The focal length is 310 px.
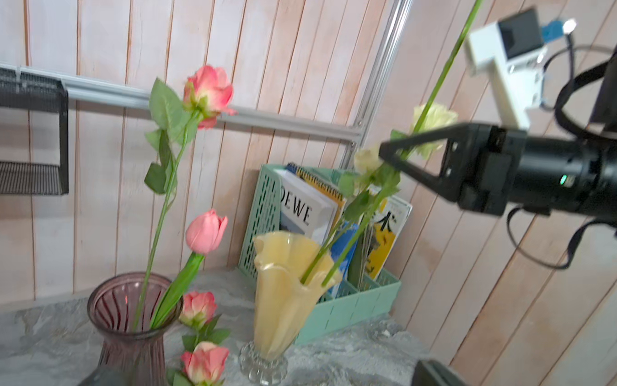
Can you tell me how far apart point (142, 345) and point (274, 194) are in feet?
1.36

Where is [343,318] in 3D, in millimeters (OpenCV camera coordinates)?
(71, 259, 688)

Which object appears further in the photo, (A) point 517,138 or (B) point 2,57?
(B) point 2,57

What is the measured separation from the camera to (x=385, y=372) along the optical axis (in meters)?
0.63

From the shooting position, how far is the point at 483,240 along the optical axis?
2.359 feet

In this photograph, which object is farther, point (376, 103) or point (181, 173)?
point (376, 103)

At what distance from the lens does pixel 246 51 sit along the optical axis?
635 mm

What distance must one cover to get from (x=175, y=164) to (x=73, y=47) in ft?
0.92

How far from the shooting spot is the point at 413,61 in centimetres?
82.7

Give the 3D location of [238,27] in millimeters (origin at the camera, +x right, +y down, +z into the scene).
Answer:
(-145, -310, 607)

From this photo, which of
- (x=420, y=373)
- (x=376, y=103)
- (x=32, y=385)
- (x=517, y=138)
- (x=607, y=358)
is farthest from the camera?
(x=376, y=103)

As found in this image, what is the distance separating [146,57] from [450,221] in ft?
2.37

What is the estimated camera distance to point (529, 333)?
2.168ft

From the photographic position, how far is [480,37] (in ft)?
0.85

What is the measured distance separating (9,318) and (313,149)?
2.387ft

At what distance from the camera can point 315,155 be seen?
0.88m

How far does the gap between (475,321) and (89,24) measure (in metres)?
0.92

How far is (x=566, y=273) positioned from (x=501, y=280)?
10.1cm

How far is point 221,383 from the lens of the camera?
457 mm

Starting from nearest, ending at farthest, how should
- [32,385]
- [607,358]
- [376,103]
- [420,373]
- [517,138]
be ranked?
1. [420,373]
2. [517,138]
3. [32,385]
4. [607,358]
5. [376,103]

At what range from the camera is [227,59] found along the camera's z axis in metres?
0.62

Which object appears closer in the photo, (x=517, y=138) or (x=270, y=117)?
(x=517, y=138)

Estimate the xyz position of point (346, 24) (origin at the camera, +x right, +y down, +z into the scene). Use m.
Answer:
(0.087, -0.384, 0.777)
